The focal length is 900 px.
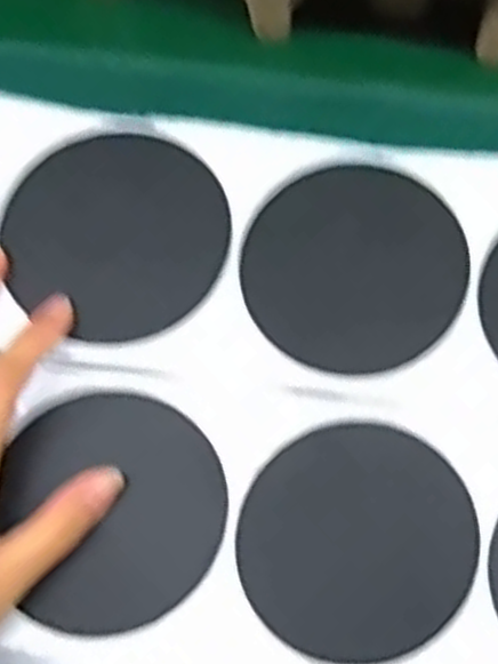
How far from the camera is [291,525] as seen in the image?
362 mm

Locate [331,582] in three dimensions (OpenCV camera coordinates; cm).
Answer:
(3.3, 9.9, 35.7)

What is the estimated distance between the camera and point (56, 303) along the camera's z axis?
36.9 cm

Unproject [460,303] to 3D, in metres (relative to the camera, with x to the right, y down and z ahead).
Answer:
(0.088, -0.012, 0.366)

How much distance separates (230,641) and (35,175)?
224mm

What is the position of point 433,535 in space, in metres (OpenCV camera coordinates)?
(0.074, 0.081, 0.354)

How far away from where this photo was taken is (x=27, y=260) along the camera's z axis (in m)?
0.383

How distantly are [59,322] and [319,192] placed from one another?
120mm

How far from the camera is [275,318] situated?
36.8cm

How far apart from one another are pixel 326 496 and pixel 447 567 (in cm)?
5.5

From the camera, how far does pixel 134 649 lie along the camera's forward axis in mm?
411

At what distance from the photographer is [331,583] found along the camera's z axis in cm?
35.7

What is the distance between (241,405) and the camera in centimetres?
36.7

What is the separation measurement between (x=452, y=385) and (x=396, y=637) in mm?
101

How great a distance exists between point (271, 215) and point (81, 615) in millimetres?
176

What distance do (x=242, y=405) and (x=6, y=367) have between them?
0.302ft

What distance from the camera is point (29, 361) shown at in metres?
0.356

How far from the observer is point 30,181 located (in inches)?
15.41
